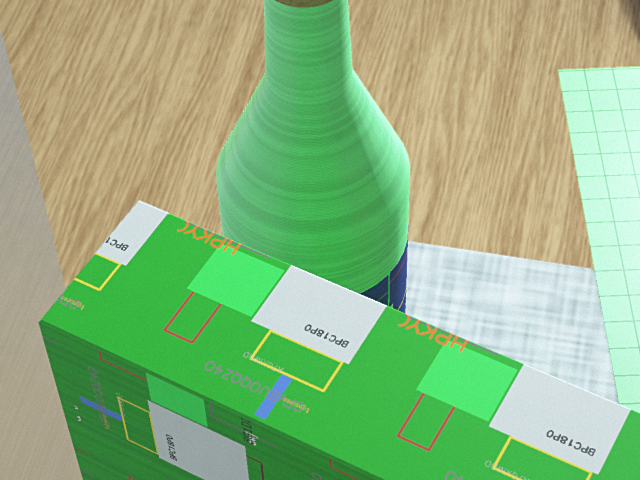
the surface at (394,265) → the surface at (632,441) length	22 cm
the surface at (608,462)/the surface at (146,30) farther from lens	the surface at (146,30)
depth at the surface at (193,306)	43 cm
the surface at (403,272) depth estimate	62 cm
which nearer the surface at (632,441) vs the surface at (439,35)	the surface at (632,441)
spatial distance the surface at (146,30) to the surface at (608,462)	185 cm
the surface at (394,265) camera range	61 cm
